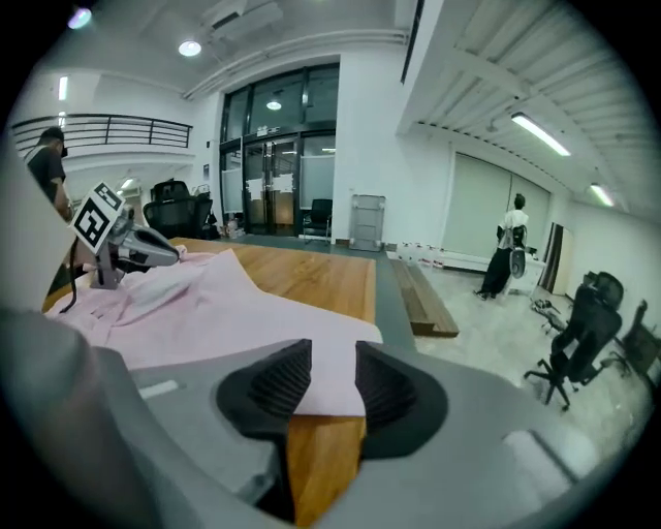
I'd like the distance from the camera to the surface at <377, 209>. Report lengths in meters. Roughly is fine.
Looks like 2.92 m.

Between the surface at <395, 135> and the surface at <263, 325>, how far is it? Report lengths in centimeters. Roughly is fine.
That's roughly 365 cm.

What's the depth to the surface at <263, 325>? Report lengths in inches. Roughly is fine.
About 7 in from the camera.

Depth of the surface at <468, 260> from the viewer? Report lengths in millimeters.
2839 mm or so.

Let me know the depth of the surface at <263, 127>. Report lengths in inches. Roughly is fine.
Depth: 118 in.

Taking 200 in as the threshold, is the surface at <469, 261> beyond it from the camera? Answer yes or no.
No

